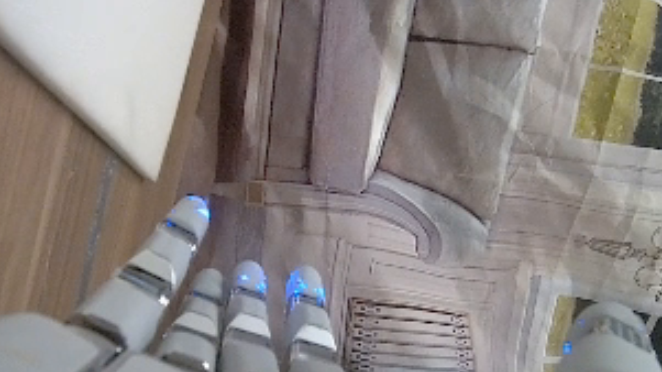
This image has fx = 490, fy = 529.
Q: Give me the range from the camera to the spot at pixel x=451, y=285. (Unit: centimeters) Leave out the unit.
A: 63.5
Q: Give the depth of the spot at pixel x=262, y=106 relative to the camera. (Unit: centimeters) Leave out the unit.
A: 58.9
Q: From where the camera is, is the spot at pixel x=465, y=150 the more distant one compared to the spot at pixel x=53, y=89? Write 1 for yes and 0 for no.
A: 1
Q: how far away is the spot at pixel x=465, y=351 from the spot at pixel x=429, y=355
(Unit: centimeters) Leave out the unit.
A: 6.0
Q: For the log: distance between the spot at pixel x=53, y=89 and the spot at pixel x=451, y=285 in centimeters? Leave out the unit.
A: 51.5
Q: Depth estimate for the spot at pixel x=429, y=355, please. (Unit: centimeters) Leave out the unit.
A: 57.3
